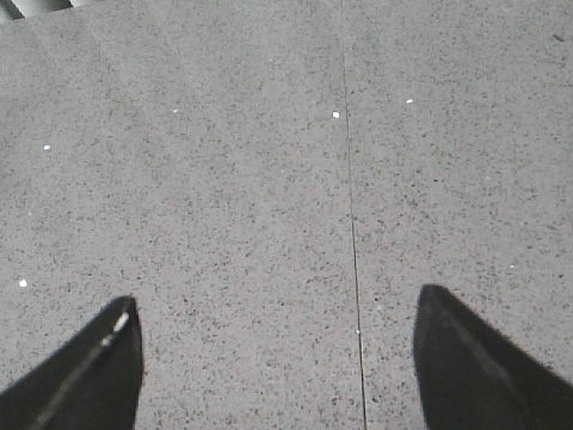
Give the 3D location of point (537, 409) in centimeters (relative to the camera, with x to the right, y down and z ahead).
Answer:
(3.0, 2.3, 7.4)

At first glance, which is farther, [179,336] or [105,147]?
[105,147]

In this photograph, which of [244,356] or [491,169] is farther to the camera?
[491,169]

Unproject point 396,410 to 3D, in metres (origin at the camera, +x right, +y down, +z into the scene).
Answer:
(0.061, 0.108, 0.338)

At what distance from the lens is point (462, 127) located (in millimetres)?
435

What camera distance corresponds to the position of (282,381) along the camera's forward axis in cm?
36.2

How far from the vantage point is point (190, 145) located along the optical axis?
19.52 inches

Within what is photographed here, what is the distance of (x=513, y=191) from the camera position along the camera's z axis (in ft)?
1.297

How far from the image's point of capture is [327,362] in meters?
0.362

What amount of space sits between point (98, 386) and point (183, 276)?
13.29 inches

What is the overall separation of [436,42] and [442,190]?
154 millimetres

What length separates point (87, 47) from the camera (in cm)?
61.8

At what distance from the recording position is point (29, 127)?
0.563 m

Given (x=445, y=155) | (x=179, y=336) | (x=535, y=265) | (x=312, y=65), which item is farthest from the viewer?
(x=312, y=65)

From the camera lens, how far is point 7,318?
0.439 m

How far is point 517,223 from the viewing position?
38.2 cm

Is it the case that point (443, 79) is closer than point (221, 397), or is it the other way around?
point (221, 397)

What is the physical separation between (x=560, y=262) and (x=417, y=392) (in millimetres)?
117

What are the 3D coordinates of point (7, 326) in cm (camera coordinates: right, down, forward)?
(-20.4, 8.1, 43.5)

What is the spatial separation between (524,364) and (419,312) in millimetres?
26

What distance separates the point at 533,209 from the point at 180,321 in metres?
0.243

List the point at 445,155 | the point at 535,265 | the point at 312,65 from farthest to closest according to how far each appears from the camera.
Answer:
the point at 312,65
the point at 445,155
the point at 535,265

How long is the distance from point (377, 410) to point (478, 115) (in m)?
0.227
